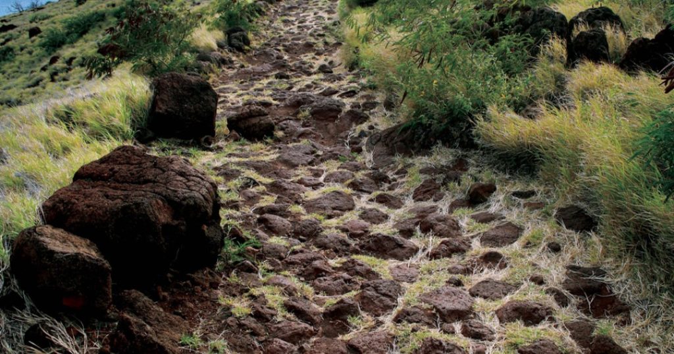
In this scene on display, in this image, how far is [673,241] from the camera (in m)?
3.02

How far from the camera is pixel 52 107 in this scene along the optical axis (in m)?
6.34

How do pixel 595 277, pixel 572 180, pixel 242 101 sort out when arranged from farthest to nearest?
pixel 242 101, pixel 572 180, pixel 595 277

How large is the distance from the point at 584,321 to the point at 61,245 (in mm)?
2863

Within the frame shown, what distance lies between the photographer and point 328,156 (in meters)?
5.85

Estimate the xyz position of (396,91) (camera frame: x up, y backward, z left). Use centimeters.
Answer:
(108, -666, -76)

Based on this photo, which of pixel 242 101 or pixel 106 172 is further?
pixel 242 101

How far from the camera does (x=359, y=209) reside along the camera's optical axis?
184 inches

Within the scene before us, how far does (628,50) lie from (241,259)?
13.4 feet

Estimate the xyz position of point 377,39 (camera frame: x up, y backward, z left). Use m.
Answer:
(2.15, -8.24, -0.64)

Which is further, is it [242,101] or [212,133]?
[242,101]

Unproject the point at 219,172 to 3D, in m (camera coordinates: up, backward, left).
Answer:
(0.05, -5.33, 1.20)

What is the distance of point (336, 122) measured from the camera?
6672 mm

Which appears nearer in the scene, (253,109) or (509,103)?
(509,103)

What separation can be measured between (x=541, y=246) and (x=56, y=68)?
654 inches

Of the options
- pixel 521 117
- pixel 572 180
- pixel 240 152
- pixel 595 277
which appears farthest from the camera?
pixel 240 152

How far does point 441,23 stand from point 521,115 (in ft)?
3.89

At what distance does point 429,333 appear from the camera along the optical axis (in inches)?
119

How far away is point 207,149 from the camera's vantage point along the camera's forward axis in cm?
593

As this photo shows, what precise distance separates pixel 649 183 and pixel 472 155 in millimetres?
1896

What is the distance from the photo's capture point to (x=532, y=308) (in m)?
3.11

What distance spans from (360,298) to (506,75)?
304 cm

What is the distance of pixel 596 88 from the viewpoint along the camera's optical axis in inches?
185
